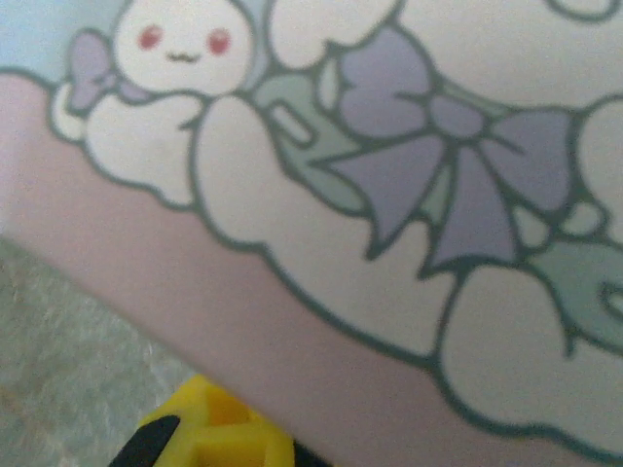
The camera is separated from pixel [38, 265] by 12.0 centimetres.
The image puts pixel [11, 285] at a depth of 12.0 centimetres.
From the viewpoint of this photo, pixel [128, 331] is 11.2 centimetres away.
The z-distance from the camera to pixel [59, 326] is 11.6 centimetres.
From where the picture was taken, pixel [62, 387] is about 11.3 centimetres away.
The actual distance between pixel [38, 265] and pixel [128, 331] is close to 3.9 centimetres.
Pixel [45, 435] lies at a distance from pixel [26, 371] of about 2.0 centimetres.
